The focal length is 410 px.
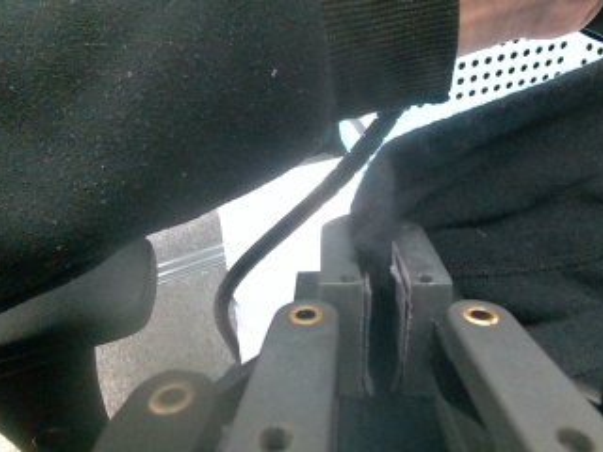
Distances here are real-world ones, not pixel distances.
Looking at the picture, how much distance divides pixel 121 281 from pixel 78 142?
0.601ft

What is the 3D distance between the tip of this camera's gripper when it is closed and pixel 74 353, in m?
0.245

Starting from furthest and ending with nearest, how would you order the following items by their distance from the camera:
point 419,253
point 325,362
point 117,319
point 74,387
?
point 74,387 > point 117,319 > point 419,253 > point 325,362

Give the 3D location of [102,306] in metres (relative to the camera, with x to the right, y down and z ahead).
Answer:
(-0.118, 0.048, 0.252)

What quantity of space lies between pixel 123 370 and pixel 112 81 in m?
1.134

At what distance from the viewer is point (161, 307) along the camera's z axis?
121.8 cm

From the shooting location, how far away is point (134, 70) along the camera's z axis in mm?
103

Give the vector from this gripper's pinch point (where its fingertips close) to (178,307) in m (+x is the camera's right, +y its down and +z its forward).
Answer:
(-0.369, 0.230, 1.096)

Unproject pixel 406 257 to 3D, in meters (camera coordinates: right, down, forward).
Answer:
(0.023, 0.007, 0.088)

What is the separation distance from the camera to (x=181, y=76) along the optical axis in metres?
0.104

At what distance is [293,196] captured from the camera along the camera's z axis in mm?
368

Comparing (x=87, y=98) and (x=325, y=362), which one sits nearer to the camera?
(x=325, y=362)

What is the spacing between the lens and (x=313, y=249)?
1.023 ft

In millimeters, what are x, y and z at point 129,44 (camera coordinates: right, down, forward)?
(-42, -44, 102)

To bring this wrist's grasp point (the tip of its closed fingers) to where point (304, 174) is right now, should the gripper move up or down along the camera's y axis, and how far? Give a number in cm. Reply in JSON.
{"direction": "up", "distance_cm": 5.5}

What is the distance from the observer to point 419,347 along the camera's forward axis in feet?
0.263

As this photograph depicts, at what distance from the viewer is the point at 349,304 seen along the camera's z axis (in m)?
0.081

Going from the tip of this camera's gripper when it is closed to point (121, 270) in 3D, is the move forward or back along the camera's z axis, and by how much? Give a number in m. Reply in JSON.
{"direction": "forward", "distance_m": 0.166}

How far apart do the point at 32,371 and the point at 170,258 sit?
1125mm

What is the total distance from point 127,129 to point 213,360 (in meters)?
1.038

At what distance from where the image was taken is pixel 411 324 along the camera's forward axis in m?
0.079

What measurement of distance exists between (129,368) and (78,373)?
0.881m

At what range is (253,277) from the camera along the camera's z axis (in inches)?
11.75

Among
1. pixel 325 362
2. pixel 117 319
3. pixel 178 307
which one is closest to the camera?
pixel 325 362

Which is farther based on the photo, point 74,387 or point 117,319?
point 74,387

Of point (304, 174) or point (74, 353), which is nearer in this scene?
point (74, 353)

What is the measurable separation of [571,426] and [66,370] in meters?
0.314
